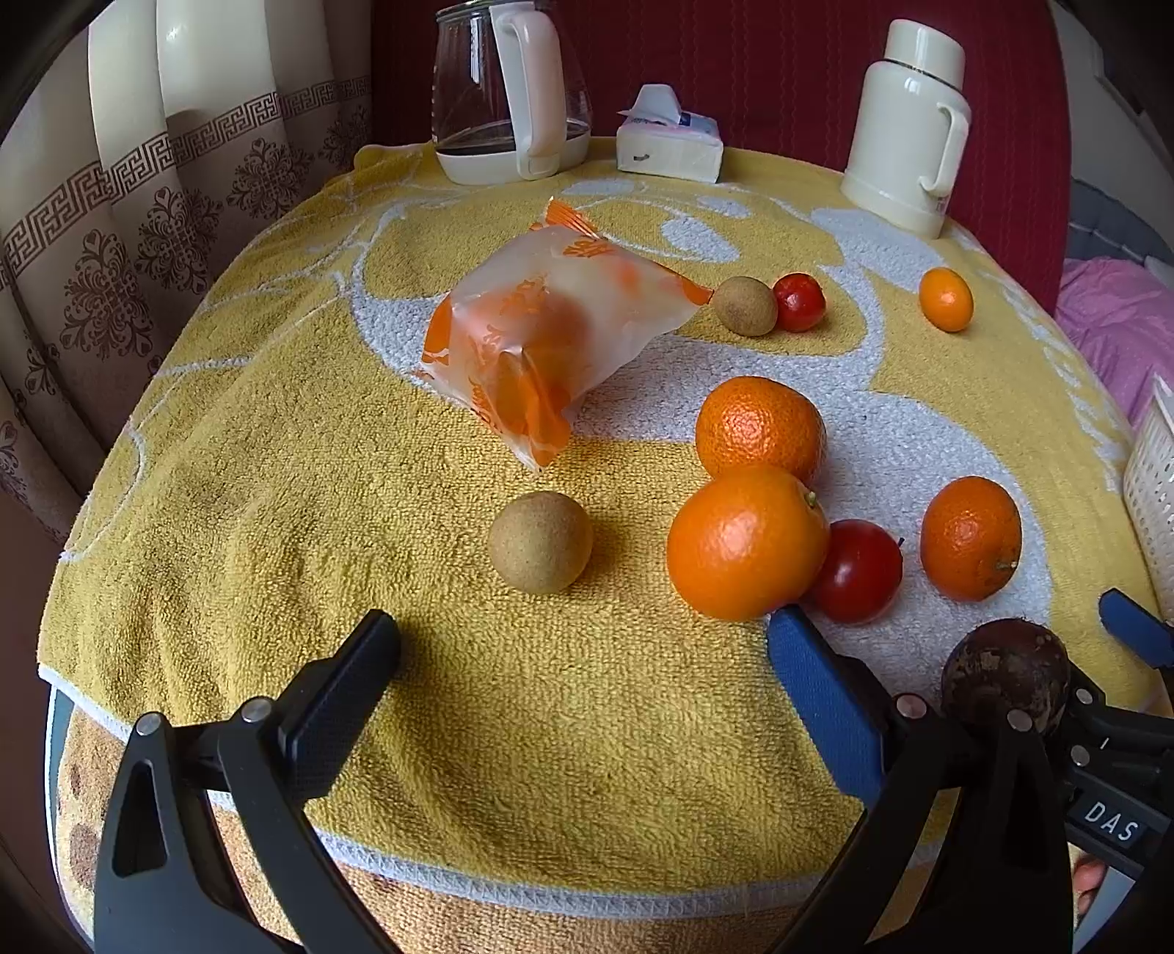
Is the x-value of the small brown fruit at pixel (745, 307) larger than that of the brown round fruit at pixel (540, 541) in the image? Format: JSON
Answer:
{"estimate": "yes"}
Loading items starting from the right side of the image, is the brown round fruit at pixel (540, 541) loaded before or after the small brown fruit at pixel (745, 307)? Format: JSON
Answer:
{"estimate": "after"}
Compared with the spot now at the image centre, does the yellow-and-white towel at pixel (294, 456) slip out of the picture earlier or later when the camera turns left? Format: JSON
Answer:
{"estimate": "later"}
